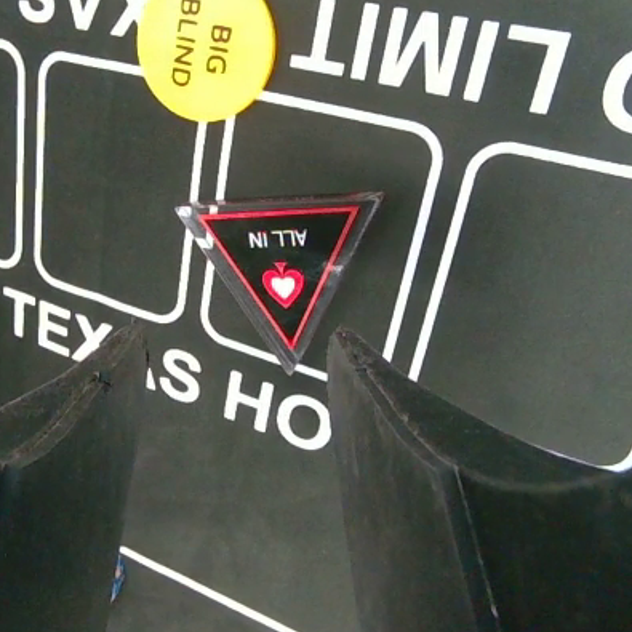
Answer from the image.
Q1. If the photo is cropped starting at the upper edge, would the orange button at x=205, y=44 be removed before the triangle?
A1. yes

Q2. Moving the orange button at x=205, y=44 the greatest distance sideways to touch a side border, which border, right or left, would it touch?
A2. right

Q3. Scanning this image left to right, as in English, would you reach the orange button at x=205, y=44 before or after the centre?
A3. before

